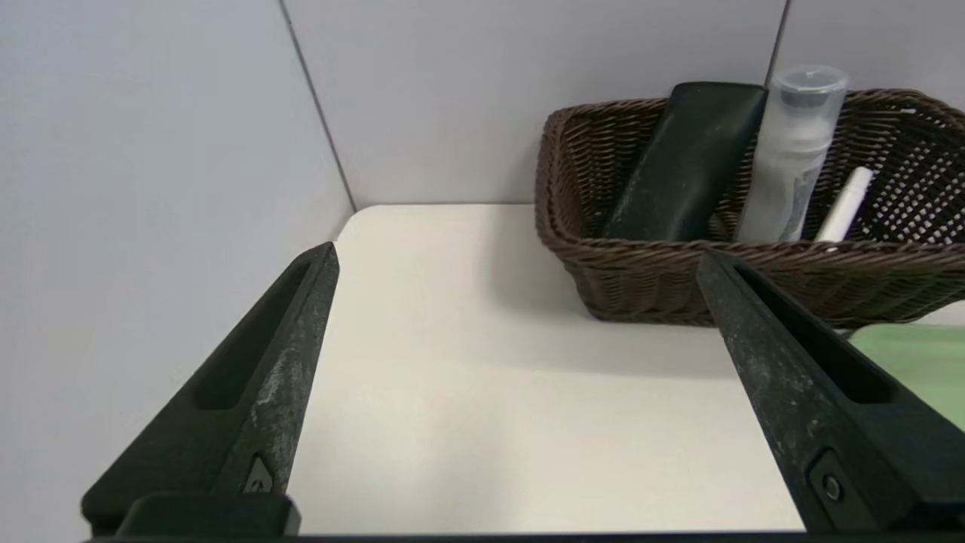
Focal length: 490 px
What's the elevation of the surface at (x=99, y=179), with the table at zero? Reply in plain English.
Its height is 0.182 m.
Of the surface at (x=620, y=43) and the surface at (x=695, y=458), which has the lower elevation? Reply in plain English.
It's the surface at (x=695, y=458).
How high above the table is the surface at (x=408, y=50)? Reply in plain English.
It's 0.164 m up.
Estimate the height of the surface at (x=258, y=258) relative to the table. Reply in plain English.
It's 0.062 m up.
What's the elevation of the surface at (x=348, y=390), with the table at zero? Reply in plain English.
It's 0.000 m up.
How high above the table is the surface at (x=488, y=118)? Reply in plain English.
Its height is 0.097 m.
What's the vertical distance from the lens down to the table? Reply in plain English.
It's 0.287 m up.
